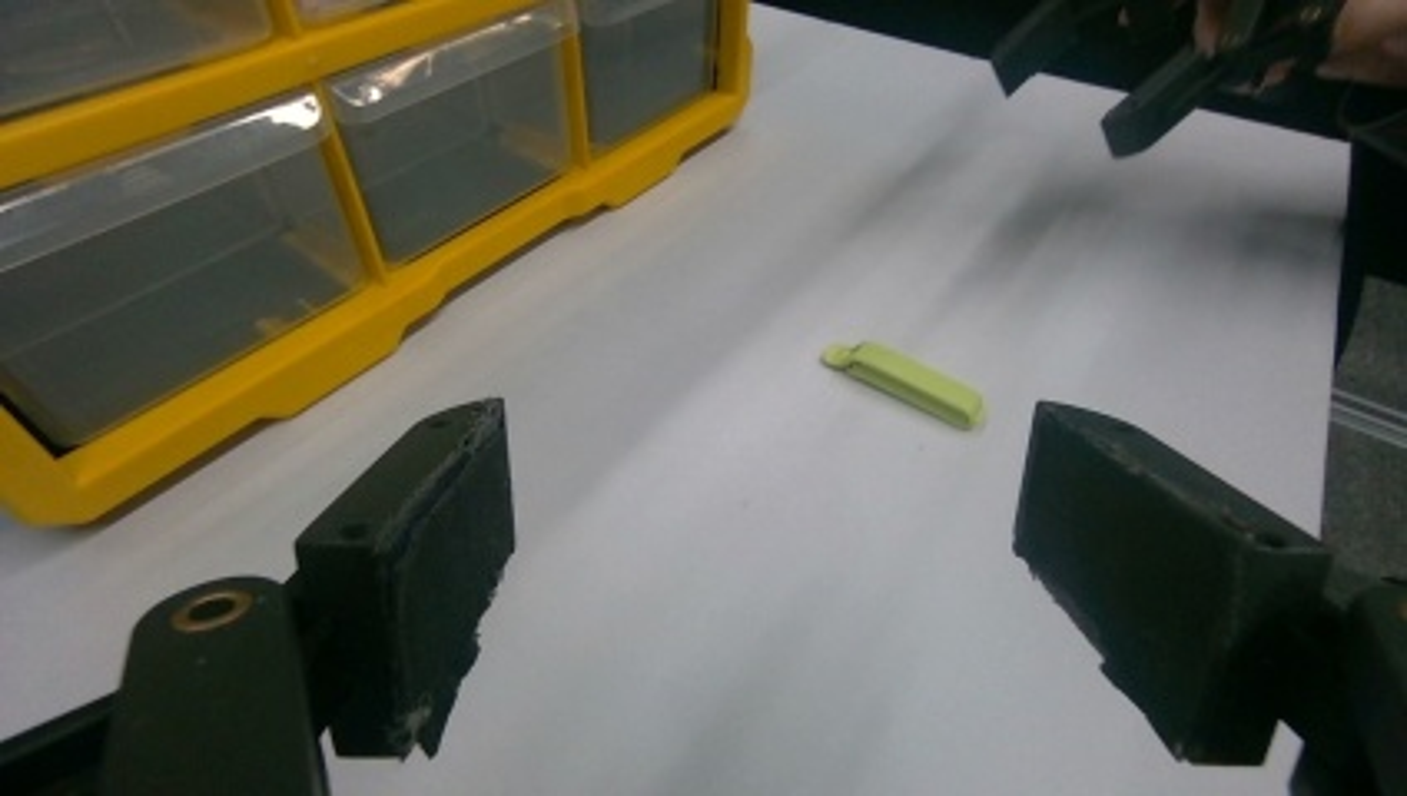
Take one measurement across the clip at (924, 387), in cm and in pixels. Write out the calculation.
Physical span ~ 6.6 cm
Endpoints: (837, 346), (983, 416)
Apparent span = sqrt((983 - 837)**2 + (416 - 346)**2) = 162 px
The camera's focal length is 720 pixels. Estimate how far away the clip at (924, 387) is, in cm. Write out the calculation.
Depth = focal length * physical span / apparent span = 720 * 6.6 / 162 = 29.3 cm
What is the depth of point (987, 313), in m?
0.33
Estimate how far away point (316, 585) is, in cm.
6.7
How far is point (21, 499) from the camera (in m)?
0.21
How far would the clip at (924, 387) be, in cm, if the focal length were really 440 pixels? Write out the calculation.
Depth = focal length * physical span / apparent span = 440 * 6.6 / 162 = 17.9 cm
